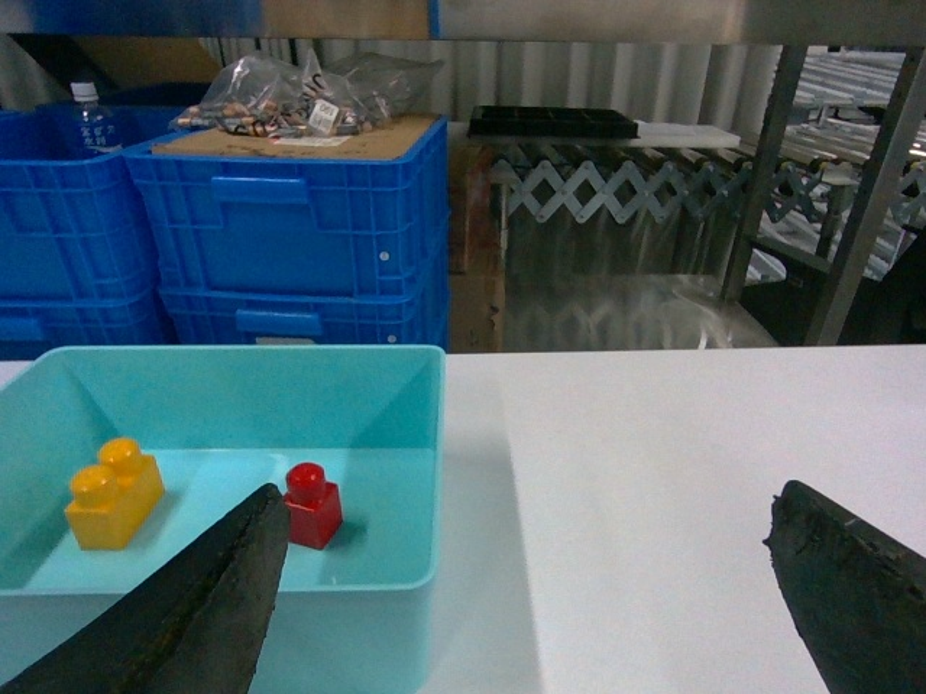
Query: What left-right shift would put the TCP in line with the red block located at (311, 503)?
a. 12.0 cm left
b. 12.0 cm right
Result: a. 12.0 cm left
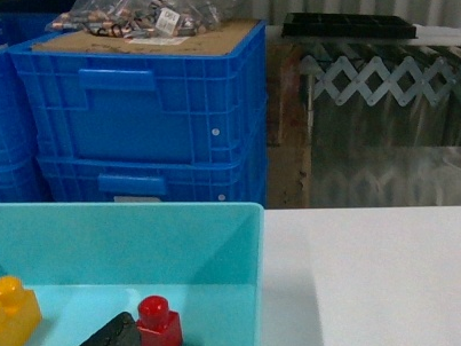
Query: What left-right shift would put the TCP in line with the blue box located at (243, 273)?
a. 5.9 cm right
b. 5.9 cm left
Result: b. 5.9 cm left
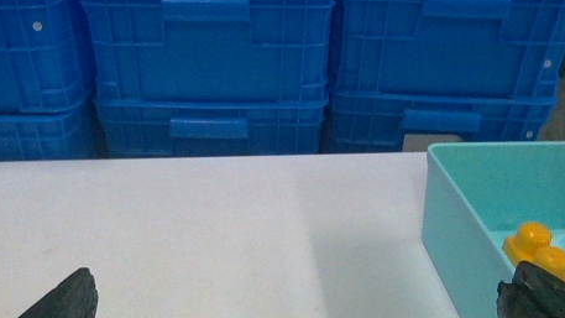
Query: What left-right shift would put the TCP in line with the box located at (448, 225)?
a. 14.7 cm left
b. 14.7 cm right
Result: b. 14.7 cm right
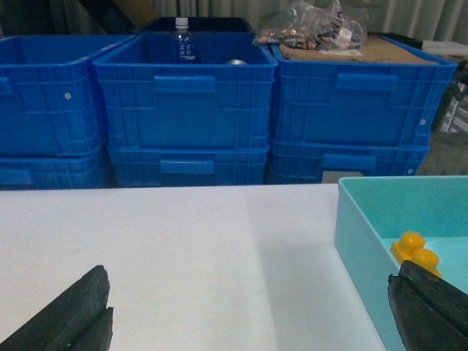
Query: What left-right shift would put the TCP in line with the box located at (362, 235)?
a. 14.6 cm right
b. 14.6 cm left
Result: a. 14.6 cm right
